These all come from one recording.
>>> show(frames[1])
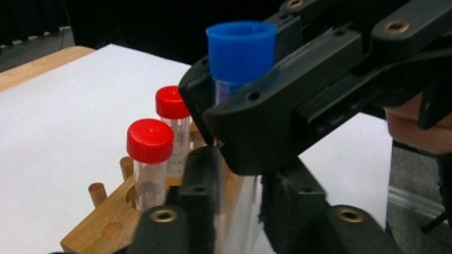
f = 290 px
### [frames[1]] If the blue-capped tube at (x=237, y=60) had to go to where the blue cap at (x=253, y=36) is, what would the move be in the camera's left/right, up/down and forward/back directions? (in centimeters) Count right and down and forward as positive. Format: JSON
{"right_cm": 0.3, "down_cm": -0.4, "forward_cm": -0.2}

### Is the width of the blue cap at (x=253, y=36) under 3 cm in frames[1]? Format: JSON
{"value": true}

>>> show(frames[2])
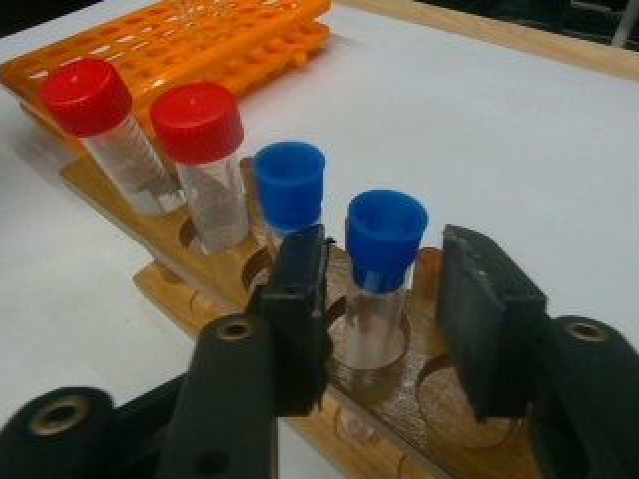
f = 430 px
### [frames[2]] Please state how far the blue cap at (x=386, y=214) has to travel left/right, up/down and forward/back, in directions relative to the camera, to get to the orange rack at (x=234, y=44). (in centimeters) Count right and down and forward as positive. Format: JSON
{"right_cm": -8.7, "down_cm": -14.1, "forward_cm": 24.0}

